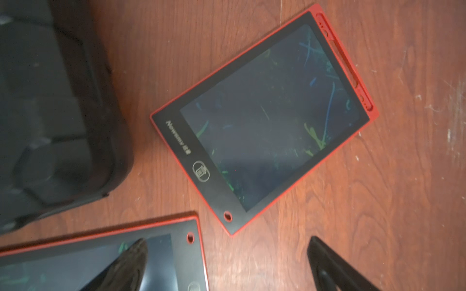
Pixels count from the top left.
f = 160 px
Q: Planning a pinch grasp: is the tilted tablet @ <264, 120> narrower than the 0.08 m finger gap? Answer yes or no.
A: No.
Q: Next: overall length of the tilted tablet @ <264, 120>.
A: The true length of the tilted tablet @ <264, 120>, not its pixel size, is 0.223 m.
Q: Looking at this photo, what's the depth of the tilted tablet @ <264, 120>?
A: The camera's distance to the tilted tablet @ <264, 120> comes out to 0.177 m.
